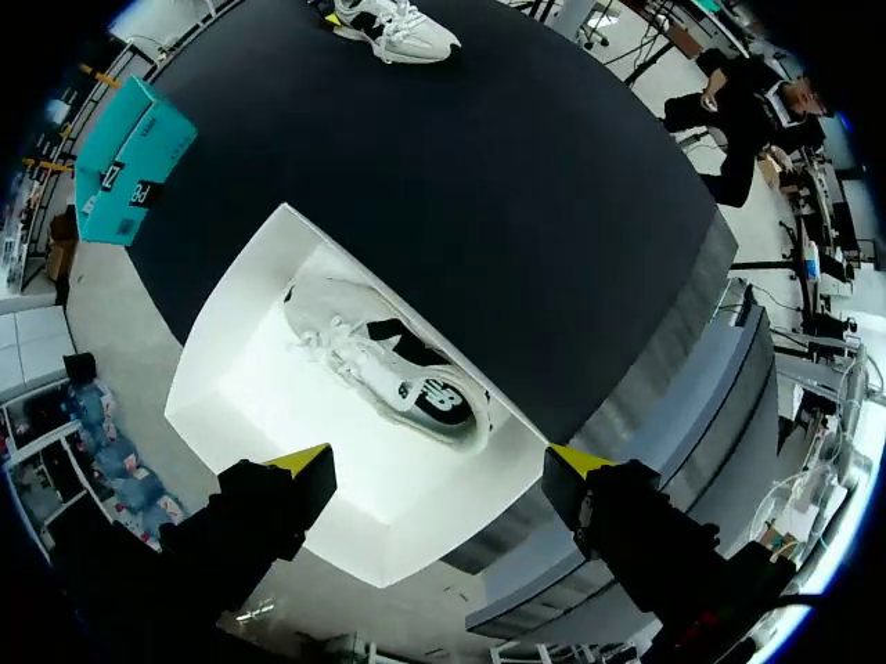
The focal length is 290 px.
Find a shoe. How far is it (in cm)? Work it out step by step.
Pixel: (342, 321)
Opposite edges: (361, 394), (414, 335)
Span in the image = sqrt((414 - 361)^2 + (394 - 335)^2) = 79 px
True span: about 8.8 cm
Depth = focal length * true span / span in the image = 290 * 8.8 / 79 = 32.3 cm
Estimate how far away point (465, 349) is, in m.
0.397
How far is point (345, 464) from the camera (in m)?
0.402
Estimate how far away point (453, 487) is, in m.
0.385
